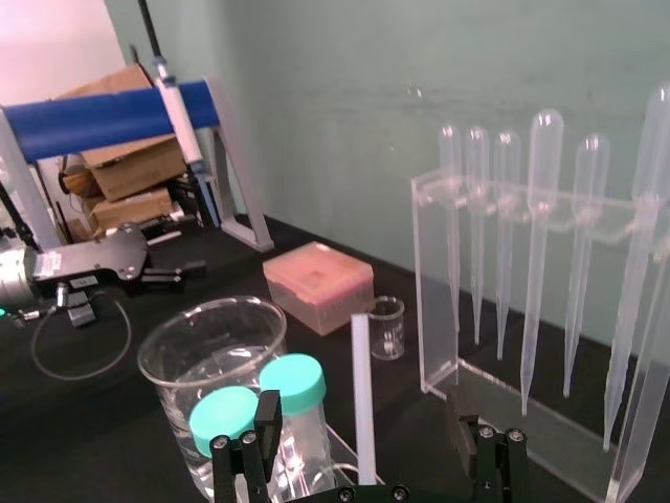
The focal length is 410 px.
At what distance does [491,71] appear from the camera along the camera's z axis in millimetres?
645

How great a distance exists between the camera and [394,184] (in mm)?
923

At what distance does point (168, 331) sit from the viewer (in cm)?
28.8

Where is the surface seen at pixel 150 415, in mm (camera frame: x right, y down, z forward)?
(-173, 144, 375)

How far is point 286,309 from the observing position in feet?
1.666

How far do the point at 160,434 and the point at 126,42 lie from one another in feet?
7.967

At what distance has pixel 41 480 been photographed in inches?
12.92

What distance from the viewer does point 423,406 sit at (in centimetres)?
34.4

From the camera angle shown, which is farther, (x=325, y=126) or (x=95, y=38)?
(x=95, y=38)

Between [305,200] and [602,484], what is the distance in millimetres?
1087

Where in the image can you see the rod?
[361, 367]

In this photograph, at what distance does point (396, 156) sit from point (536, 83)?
333mm

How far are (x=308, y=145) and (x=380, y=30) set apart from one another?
0.407m

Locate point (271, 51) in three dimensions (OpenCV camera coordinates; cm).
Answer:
(-18.2, -55.7, 110.7)

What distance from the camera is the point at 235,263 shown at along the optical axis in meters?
0.652

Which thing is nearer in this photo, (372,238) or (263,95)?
(372,238)

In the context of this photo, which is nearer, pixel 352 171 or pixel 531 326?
pixel 531 326

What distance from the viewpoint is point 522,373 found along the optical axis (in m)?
0.274
